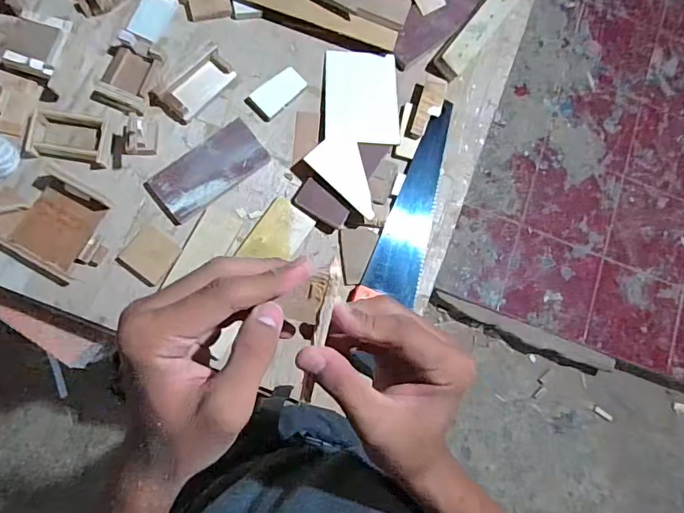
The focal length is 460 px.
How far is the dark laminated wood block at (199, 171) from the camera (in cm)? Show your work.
Edge pixels: (158, 206), (257, 138)
Real size ≈ 20.4 cm
Apparent size = √((257 - 158)² + (206 - 138)²) = 120 px
Depth = focal length · real size / apparent size = 460 · 20.4 / 120 = 78.2 cm
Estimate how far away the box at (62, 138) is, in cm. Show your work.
Edge pixels: (26, 128), (111, 146)
Real size ≈ 14.4 cm
Apparent size = √((111 - 26)² + (146 - 128)²) = 87 px
Depth = focal length · real size / apparent size = 460 · 14.4 / 87 = 76.1 cm
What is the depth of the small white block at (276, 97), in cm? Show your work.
Edge pixels: (254, 112), (298, 73)
Real size ≈ 10.5 cm
Apparent size = √((298 - 254)² + (112 - 73)²) = 59 px
Depth = focal length · real size / apparent size = 460 · 10.5 / 59 = 81.9 cm
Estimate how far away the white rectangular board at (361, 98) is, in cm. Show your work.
Edge pixels: (361, 52), (361, 143)
Real size ≈ 16.5 cm
Apparent size = 143 - 52 = 91 px
Depth = focal length · real size / apparent size = 460 · 16.5 / 91 = 83.4 cm
